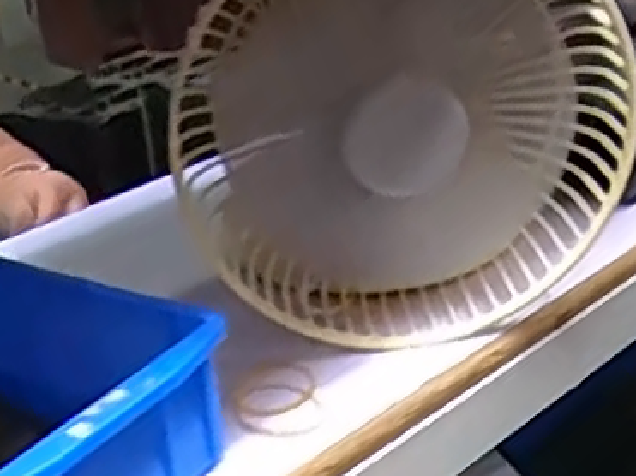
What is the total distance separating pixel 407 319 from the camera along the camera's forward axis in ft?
1.659

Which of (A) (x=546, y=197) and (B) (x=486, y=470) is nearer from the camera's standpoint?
(A) (x=546, y=197)

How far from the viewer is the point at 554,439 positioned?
723 millimetres

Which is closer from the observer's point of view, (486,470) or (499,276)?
(499,276)

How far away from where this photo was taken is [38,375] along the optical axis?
0.470 metres

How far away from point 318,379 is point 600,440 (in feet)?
0.972

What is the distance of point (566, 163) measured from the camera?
0.493 metres

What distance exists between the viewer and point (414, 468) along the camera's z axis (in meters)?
0.569

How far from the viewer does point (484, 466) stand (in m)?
0.591

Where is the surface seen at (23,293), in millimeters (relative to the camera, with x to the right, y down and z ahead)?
(-126, 24, 458)

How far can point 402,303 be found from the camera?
51.7 cm

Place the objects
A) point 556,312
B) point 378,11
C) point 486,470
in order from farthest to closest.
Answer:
point 486,470 → point 556,312 → point 378,11

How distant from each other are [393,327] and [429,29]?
138 mm

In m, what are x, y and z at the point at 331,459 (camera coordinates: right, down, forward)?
(0.006, 0.089, 0.427)

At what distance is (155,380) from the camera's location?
0.364 m

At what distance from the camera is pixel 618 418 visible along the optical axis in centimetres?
66.7

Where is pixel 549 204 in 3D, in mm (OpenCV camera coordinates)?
(110, -16, 504)

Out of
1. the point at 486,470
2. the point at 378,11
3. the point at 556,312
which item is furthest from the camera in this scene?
the point at 486,470

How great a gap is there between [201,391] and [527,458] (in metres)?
0.415

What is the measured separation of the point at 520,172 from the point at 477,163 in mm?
22

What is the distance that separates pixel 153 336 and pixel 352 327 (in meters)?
0.109

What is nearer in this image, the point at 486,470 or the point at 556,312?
the point at 556,312

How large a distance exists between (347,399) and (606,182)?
0.152m
